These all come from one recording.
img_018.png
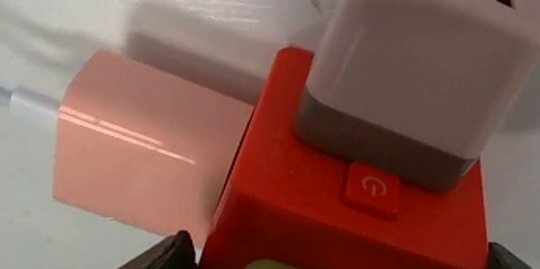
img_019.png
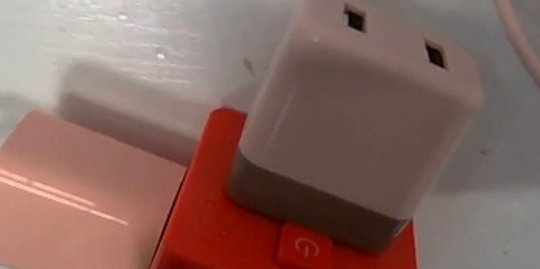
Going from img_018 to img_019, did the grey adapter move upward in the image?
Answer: No
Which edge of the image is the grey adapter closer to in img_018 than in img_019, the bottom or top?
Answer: Top
